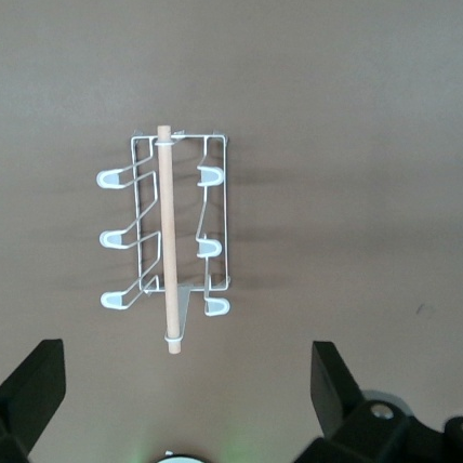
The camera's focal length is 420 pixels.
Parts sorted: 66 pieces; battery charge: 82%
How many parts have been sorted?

66 pieces

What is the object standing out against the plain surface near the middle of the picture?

It is a white wire rack with several hooks and a light-coloured rod running through it.

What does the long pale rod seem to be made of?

Wood

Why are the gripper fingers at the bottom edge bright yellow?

The gripper fingers are not yellow; they are black.

How should the TCP move, along its own three axes, to reach the holder at <170, 237>? [cm] A rough figure will do. Reply in plain English.

The fingertips will meet the holder at <170, 237> after a gripper-frame move of 4 centimetres to the left, 1 centimetre up and 28 centimetres forward.

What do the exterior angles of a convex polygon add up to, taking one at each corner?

They always add up to 360 degrees.

